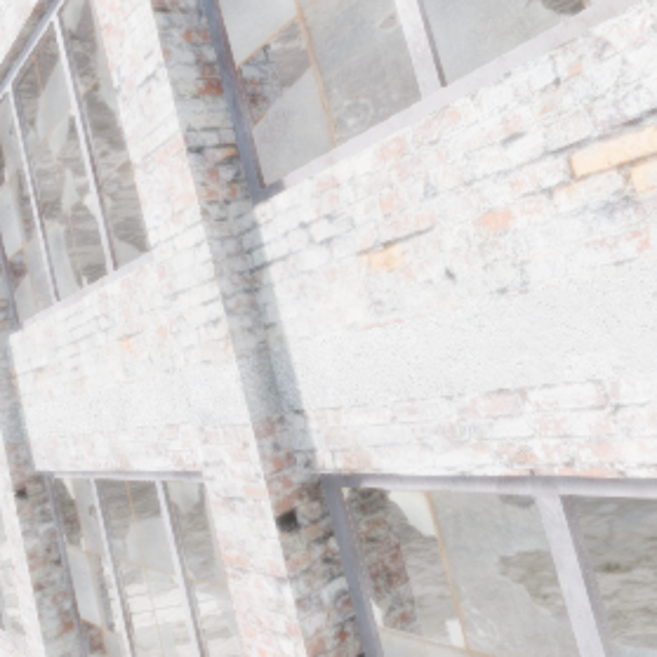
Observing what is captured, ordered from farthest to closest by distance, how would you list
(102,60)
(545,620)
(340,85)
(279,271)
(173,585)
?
(173,585) → (340,85) → (545,620) → (102,60) → (279,271)

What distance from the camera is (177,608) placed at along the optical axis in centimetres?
1172

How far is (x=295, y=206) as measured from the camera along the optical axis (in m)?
3.37

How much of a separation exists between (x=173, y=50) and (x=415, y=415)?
216cm

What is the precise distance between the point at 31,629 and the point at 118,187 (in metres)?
7.35

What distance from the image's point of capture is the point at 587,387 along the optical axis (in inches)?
97.1

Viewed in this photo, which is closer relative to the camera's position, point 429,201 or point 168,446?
point 429,201

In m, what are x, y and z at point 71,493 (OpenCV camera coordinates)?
(-2.58, 1.60, 7.47)

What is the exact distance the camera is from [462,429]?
9.50 feet

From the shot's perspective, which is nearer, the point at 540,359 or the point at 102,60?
the point at 540,359

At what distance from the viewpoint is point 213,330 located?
12.3 ft

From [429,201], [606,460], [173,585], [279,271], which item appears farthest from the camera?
[173,585]

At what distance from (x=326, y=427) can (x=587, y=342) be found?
4.66ft

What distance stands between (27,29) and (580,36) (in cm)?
483

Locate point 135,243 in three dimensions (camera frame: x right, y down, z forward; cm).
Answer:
(-490, -218, 1836)

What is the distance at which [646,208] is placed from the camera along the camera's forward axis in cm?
220

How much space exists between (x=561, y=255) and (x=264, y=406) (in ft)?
5.72

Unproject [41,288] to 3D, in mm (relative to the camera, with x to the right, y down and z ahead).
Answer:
(-2994, -434, 7533)

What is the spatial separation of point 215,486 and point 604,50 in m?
2.82

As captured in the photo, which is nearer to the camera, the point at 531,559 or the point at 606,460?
the point at 606,460

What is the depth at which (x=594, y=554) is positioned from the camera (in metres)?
10.2

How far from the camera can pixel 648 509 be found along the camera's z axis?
1145 cm

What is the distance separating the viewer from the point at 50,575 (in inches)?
286
